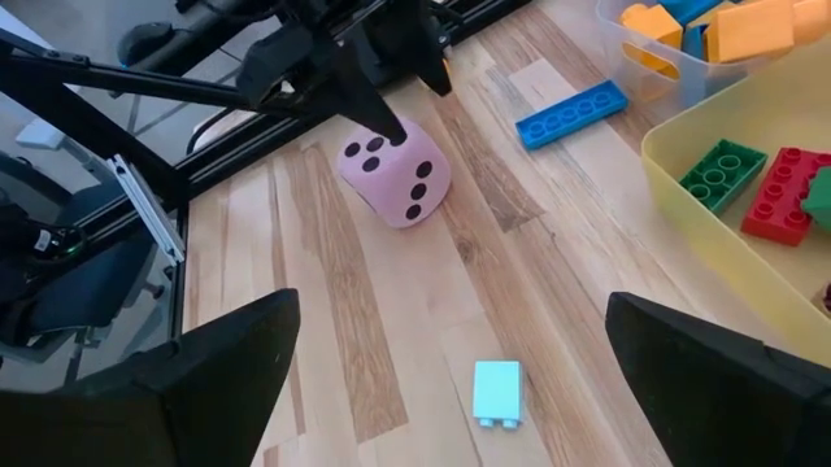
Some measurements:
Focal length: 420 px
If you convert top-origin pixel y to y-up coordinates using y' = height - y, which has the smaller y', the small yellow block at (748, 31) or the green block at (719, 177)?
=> The green block.
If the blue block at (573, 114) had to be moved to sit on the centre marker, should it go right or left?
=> Left.
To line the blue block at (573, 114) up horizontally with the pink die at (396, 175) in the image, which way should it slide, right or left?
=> Left.
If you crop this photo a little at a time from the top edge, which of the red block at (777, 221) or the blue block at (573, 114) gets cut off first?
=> The blue block.
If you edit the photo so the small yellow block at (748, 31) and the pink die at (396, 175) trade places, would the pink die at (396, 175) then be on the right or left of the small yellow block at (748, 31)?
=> Right.
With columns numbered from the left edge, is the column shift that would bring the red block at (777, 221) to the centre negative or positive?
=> Negative.
